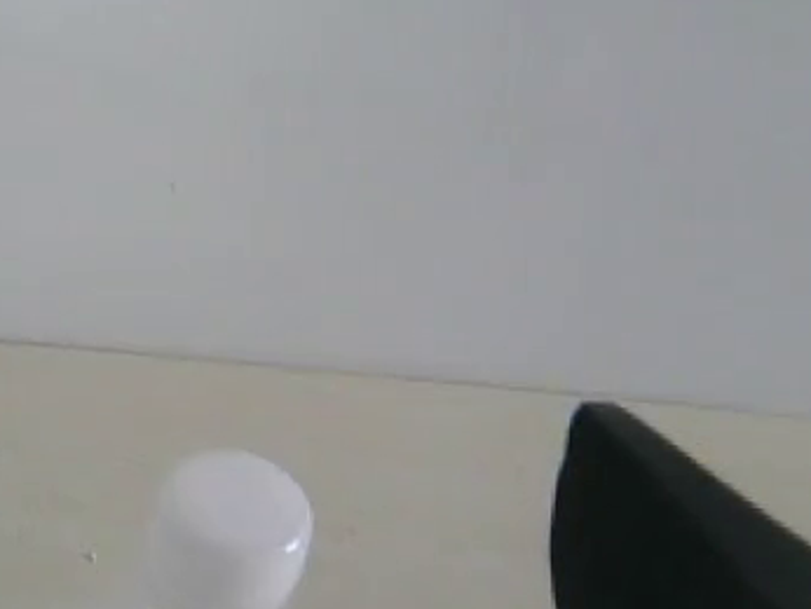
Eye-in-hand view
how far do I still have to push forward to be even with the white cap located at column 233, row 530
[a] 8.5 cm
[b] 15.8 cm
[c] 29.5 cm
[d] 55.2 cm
a
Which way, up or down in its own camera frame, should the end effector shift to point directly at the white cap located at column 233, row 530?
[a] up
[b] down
b
